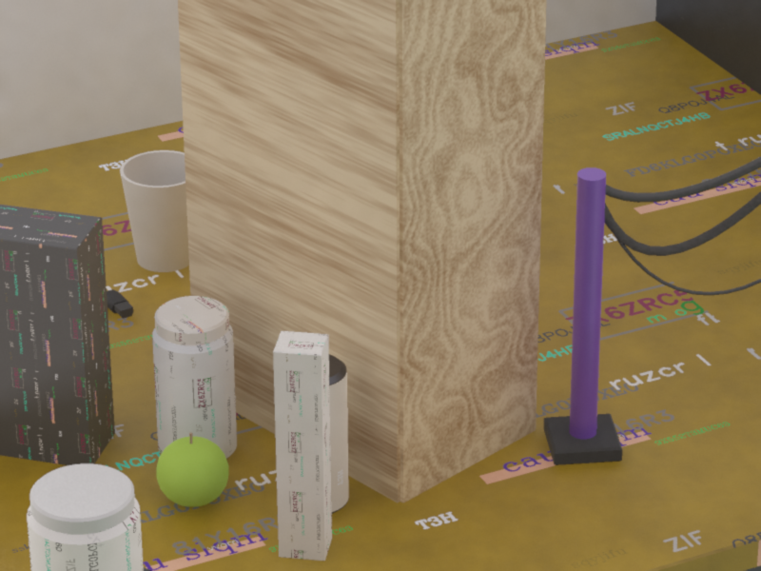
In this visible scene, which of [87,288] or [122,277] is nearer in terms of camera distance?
[87,288]

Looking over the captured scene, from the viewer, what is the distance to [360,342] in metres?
2.357

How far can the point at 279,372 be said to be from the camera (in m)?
2.241

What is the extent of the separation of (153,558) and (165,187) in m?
0.486

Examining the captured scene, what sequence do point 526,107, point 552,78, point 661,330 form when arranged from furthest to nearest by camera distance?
point 552,78, point 661,330, point 526,107

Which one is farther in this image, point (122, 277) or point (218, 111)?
point (122, 277)

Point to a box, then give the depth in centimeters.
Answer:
[302, 444], 227.1 centimeters

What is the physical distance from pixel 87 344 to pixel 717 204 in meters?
0.770

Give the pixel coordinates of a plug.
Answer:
(119, 304)

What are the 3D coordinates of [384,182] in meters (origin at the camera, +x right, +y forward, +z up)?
(0.003, 2.260, 0.082)

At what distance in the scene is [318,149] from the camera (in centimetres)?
230.8

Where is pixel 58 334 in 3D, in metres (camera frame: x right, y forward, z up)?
(-0.272, 2.387, -0.041)

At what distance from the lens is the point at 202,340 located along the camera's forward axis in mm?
2383

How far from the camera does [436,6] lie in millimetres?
2203

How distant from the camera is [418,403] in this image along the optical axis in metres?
2.364

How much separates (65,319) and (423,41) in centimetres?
40.7

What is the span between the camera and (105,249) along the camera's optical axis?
279.4 centimetres

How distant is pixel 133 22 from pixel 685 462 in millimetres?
852

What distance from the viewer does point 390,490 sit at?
2.399 metres
